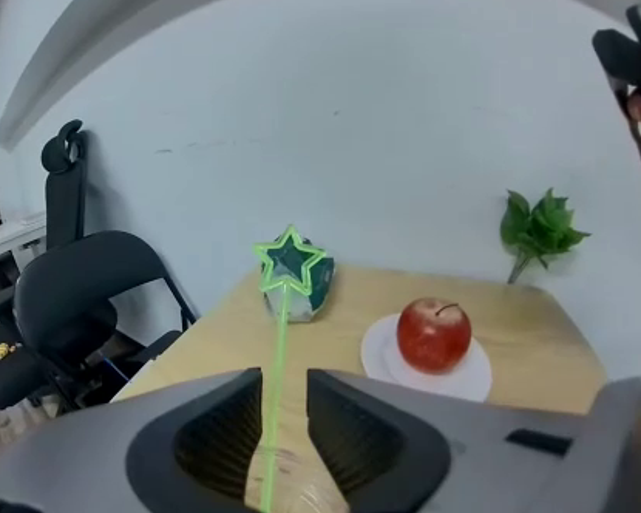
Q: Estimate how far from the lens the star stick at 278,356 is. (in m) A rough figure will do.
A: 0.28 meters
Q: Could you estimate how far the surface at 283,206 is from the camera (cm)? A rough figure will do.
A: 50 centimeters
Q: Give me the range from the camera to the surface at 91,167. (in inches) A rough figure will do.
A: 24 inches
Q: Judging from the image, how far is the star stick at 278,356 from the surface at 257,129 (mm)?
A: 435 millimeters
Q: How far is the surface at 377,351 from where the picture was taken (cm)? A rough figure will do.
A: 27 centimeters
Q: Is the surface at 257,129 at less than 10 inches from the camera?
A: no
